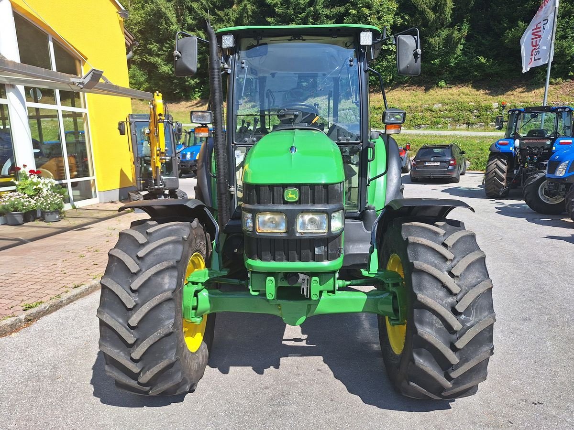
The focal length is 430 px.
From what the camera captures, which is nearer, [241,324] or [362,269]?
[362,269]

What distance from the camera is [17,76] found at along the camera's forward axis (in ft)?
25.8

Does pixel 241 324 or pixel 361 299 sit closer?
pixel 361 299

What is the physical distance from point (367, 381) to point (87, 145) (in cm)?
1065

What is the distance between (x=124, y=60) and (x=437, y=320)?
1256 cm

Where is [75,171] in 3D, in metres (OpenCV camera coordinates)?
(-5.49, -1.12, 11.23)

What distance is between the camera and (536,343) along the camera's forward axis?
13.0 ft

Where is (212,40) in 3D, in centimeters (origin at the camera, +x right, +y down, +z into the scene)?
(-55, -130, 322)

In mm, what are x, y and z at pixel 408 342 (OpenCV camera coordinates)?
(791, 828, 2811)

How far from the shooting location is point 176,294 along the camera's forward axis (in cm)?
288

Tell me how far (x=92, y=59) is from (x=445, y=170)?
12.2m

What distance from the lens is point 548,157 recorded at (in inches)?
479

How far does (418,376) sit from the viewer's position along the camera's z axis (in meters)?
2.78

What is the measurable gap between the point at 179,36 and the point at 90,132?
931 centimetres

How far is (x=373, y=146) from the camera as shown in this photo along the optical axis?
4273 millimetres

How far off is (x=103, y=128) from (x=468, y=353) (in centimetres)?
1155

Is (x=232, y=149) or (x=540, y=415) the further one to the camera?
(x=232, y=149)

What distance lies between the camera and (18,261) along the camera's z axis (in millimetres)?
6352

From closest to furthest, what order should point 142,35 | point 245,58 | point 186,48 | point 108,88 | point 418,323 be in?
point 418,323
point 186,48
point 245,58
point 108,88
point 142,35

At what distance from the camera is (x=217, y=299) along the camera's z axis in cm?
312

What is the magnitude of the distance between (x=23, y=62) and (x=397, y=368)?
34.2 ft

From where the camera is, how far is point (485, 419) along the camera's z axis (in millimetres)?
2885

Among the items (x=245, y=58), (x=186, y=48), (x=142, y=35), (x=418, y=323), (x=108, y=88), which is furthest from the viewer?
(x=142, y=35)
